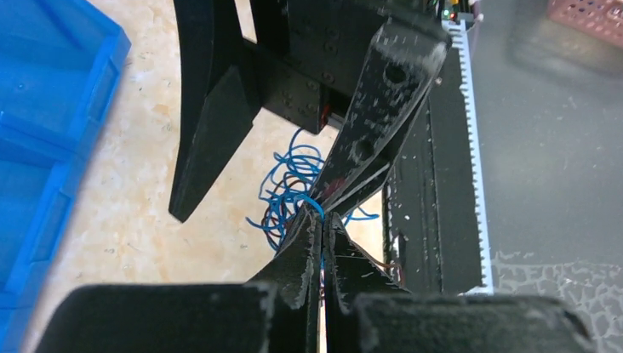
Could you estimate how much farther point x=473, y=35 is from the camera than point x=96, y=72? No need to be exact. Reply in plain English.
Looks like 131 mm.
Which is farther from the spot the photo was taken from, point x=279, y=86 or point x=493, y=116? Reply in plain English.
It would be point x=493, y=116.
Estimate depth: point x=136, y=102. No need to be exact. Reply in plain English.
Estimated at 454 mm.
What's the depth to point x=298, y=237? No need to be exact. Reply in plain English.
Maybe 113 mm.
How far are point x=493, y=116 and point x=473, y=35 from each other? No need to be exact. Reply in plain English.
Straight line: 131 mm.
